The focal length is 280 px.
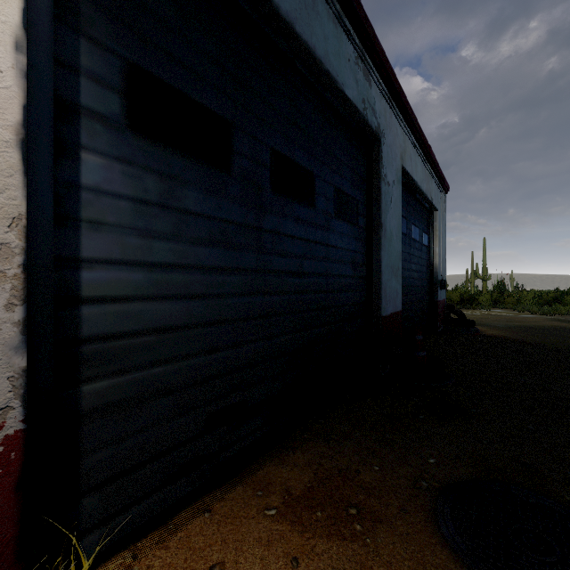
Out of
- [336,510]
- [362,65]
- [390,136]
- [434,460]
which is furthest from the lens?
[390,136]

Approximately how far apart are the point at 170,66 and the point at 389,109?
3613 millimetres

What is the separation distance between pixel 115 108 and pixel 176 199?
470 millimetres

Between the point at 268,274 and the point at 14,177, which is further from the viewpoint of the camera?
the point at 268,274

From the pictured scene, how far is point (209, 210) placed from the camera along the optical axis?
175 cm

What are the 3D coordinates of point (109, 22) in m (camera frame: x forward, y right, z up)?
(1.30, -0.80, 1.19)

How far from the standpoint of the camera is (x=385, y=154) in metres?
3.96

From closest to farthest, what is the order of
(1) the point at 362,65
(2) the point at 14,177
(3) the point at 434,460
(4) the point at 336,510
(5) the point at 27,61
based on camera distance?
(2) the point at 14,177 < (5) the point at 27,61 < (4) the point at 336,510 < (3) the point at 434,460 < (1) the point at 362,65

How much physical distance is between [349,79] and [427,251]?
211 inches

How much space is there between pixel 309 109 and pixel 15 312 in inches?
107

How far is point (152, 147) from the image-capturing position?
4.79 feet

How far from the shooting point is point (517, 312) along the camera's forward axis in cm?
2095

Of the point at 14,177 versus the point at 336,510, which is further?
the point at 336,510

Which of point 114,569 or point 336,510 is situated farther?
point 336,510

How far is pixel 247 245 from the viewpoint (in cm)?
201

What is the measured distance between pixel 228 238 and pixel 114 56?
40.2 inches

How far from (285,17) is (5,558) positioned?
3.20m

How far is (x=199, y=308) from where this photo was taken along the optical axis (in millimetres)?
1693

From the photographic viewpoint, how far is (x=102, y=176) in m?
1.28

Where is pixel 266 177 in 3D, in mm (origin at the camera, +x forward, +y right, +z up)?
(2184, -140, 822)

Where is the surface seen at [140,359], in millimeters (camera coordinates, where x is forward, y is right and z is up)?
(1410, -716, -368)

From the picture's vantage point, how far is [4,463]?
90cm

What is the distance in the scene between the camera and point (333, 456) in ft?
6.89
